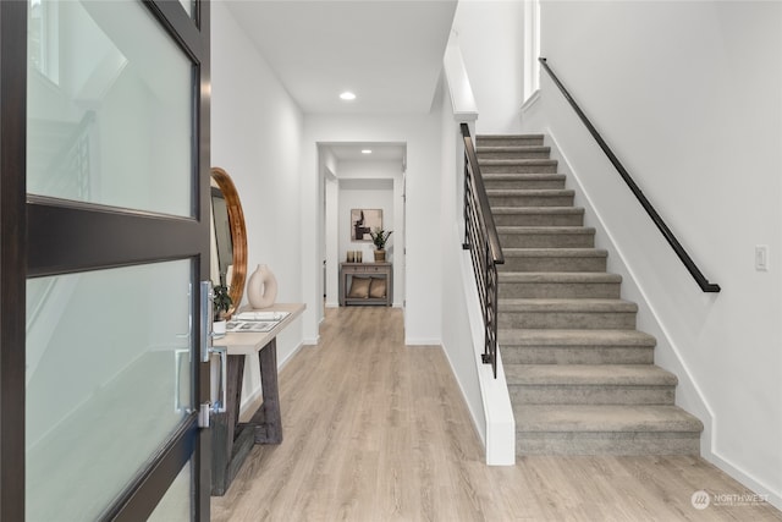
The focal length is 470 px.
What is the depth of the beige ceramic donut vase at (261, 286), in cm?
300.6
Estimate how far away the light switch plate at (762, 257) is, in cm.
206.6
